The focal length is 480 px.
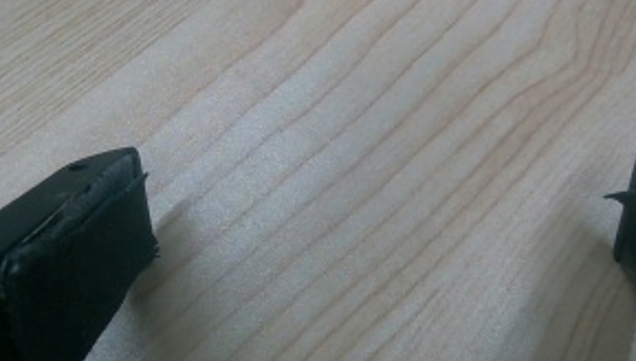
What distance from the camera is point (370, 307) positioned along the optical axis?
0.09m

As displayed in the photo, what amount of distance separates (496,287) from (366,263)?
0.03m

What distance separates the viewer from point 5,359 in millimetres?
57

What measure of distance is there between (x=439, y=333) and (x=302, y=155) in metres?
0.05

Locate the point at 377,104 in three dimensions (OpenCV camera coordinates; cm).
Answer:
(1.4, -1.7, 10.8)

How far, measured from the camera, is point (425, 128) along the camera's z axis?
10.5 centimetres

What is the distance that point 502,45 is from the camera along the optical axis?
112mm

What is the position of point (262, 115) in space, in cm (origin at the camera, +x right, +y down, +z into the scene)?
(-1.2, -1.5, 10.9)

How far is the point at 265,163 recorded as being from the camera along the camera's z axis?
0.10m

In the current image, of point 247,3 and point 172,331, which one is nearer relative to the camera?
point 172,331

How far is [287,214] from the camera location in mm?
100

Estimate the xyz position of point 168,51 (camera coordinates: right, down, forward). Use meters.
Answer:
(-0.036, -0.031, 0.117)

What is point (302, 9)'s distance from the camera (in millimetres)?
119

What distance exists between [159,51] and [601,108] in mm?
104

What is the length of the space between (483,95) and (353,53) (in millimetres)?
32

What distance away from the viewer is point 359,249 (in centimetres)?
9.6

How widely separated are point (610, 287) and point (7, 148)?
0.429 ft

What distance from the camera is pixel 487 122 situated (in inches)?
4.12

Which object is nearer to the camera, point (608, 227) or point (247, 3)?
point (608, 227)

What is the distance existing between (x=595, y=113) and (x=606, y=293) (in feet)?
0.13

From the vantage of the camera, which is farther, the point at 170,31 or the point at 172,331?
the point at 170,31
